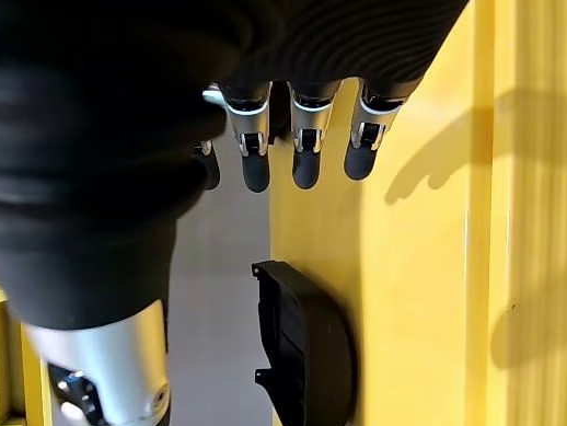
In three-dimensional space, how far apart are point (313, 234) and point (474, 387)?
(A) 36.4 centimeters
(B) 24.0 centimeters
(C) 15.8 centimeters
B
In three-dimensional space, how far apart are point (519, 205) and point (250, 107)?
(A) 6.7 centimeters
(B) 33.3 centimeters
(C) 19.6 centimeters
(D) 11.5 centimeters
D
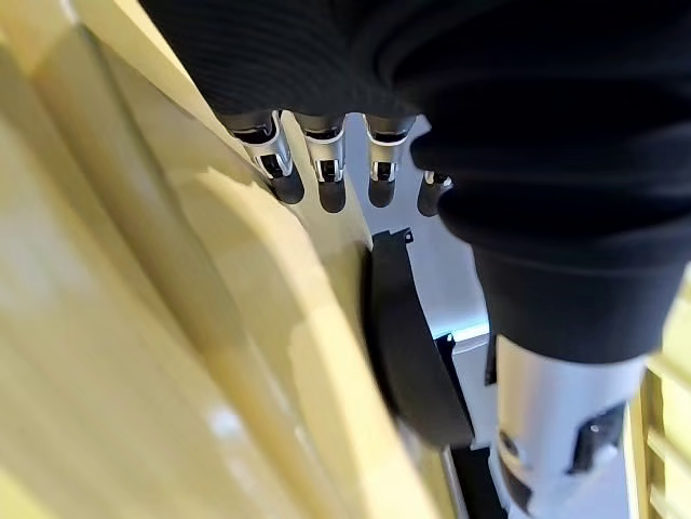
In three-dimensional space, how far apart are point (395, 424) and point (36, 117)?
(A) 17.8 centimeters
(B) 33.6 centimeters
A
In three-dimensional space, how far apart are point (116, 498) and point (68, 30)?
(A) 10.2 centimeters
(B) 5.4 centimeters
A
